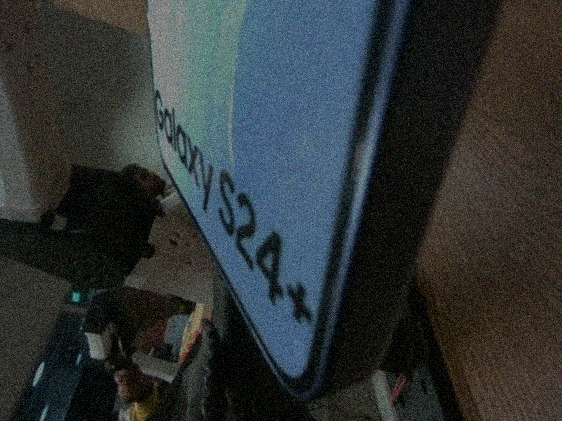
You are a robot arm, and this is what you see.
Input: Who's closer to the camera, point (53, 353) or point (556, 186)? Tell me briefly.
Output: Out of point (53, 353) and point (556, 186), closest to the camera is point (556, 186).
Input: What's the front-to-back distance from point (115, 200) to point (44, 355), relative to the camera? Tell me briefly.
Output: Point (44, 355) sits deeper in the scene than point (115, 200), by 342.1cm.
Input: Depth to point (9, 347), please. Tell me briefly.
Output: In this image, the depth of point (9, 347) is roughly 349.2cm.
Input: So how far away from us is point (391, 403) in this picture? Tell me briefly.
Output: The camera is separated from point (391, 403) by 48.1cm.
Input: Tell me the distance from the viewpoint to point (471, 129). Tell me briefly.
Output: Point (471, 129) lies at roughly 51.8cm from the camera.
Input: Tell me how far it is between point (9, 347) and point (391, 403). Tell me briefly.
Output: The direct distance between point (9, 347) and point (391, 403) works out to 428.4cm.
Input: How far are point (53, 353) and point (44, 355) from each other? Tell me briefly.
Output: In the real scene, point (53, 353) and point (44, 355) are separated by 8.3cm, point to point.
